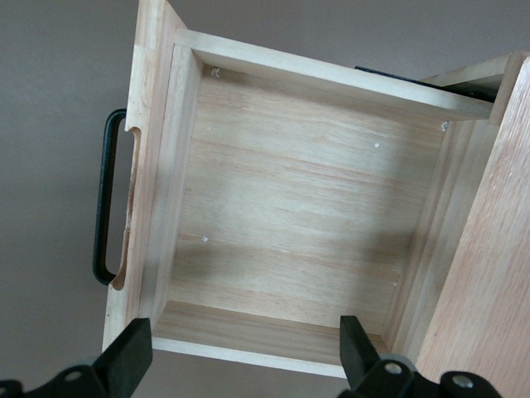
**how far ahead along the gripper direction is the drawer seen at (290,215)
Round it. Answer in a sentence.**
Looking down the gripper's axis, the fingertips are behind the drawer seen at (290,215) by 0.20 m.

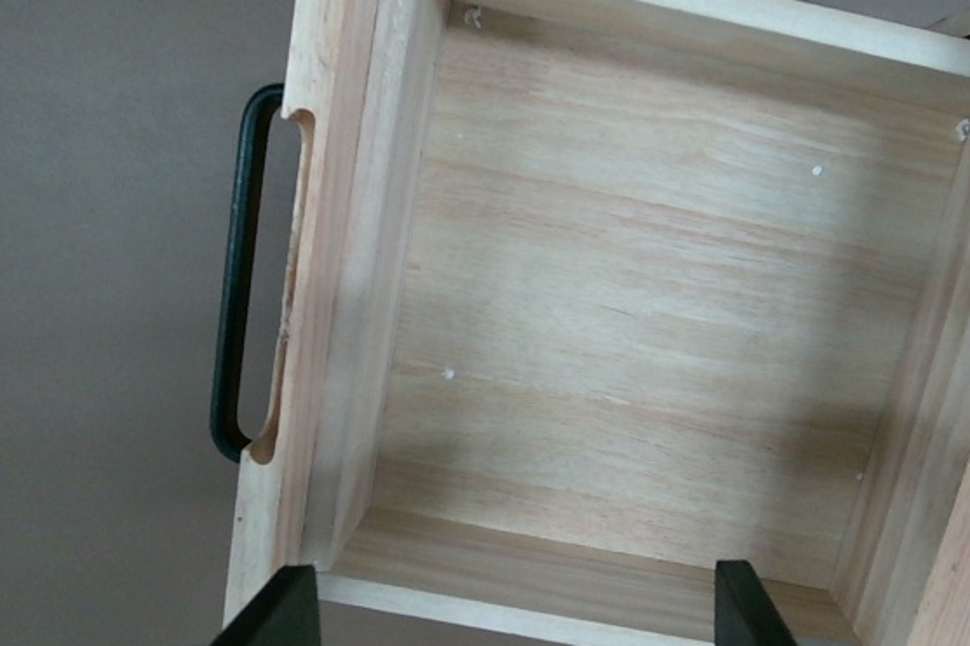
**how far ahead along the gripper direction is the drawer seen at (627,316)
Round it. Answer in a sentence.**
Looking down the gripper's axis, the fingertips are behind the drawer seen at (627,316) by 0.19 m.

